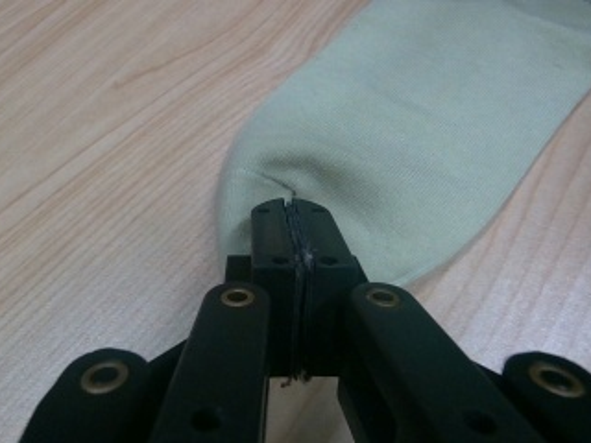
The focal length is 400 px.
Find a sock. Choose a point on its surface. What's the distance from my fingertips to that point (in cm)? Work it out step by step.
Where the fingertips would meet: pixel (283, 248), depth ≈ 11.4 cm
Sock: pixel (399, 133), depth ≈ 12.4 cm
Forward = object depth - fingertip depth = 12.4 - 11.4 = 1.0 cm
Right of the fingertips ≈ 3.7 cm
Down from the fingertips ≈ -3.5 cm
Distance = sqrt(forward^2 + right^2 + down^2) = sqrt(1.0^2 + 3.7^2 + (-3.5)^2) = 5.2 cm
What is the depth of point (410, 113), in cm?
12.8
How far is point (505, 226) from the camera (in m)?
0.113
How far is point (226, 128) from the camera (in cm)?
13.5
